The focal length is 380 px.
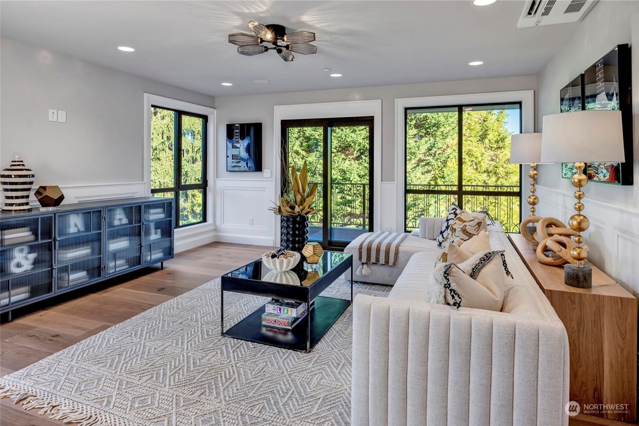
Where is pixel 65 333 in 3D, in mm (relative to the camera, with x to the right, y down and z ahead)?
(-1908, 903, 2818)

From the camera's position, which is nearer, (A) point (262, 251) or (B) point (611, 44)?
(B) point (611, 44)

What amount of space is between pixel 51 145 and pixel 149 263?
1594mm

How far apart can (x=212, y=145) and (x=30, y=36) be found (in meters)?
3.08

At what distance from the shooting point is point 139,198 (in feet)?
14.9

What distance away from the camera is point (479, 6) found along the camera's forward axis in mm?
2742

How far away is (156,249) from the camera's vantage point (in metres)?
4.56

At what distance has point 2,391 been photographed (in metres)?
2.05

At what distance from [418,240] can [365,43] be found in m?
2.15

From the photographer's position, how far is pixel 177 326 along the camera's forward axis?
9.69ft

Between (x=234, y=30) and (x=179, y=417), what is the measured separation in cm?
292

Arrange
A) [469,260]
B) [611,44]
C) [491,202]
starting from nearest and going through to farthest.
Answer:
1. [469,260]
2. [611,44]
3. [491,202]

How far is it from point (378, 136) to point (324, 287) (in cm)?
328

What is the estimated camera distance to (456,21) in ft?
9.91

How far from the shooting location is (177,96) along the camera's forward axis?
547cm

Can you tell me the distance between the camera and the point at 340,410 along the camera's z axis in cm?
193

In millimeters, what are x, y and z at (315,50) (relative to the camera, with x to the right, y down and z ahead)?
(-36, -1468, 3406)

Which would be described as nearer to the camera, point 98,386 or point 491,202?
point 98,386

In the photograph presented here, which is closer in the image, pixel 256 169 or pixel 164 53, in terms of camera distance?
pixel 164 53

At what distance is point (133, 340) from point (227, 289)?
784mm

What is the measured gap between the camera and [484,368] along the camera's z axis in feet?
4.50

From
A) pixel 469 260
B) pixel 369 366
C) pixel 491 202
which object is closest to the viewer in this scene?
pixel 369 366

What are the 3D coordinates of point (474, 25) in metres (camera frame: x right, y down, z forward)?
(1.29, -1.55, 3.11)
